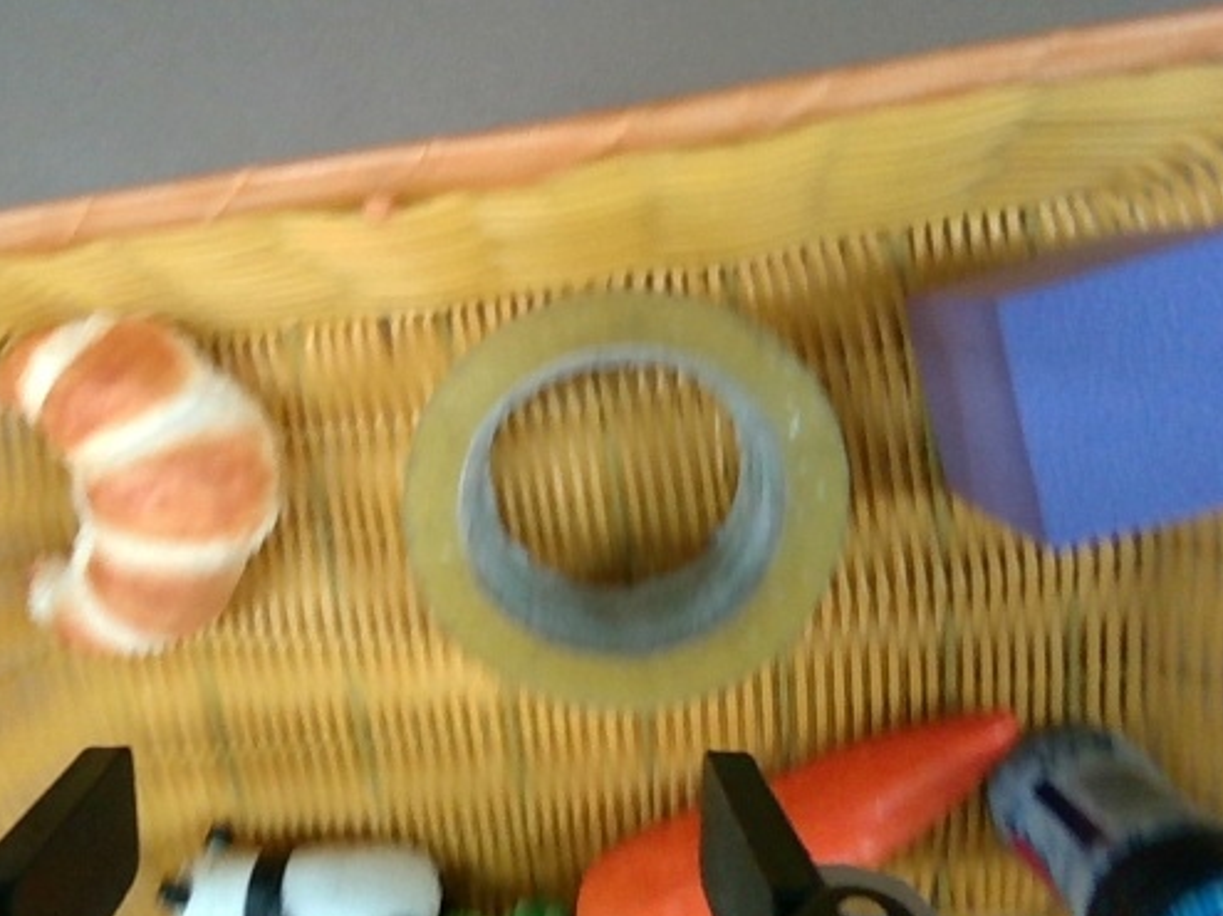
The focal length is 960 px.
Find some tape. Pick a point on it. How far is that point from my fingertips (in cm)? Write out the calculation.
Where the fingertips would meet: at (418, 806), depth: about 16.4 cm
Tape: at (672, 637), depth: about 25.9 cm
Ahead = object depth - fingertip depth = 25.9 - 16.4 = 9.5 cm
Right of the fingertips: about 6.3 cm
Down from the fingertips: about -1.0 cm
Distance = sqrt(ahead^2 + right^2 + down^2) = sqrt(9.5^2 + 6.3^2 + (-1.0)^2) = 11.4 cm
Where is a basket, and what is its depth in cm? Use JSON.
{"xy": [813, 199], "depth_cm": 24.4}
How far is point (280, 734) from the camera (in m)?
0.32
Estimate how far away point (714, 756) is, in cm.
14.5
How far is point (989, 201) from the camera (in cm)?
25.5
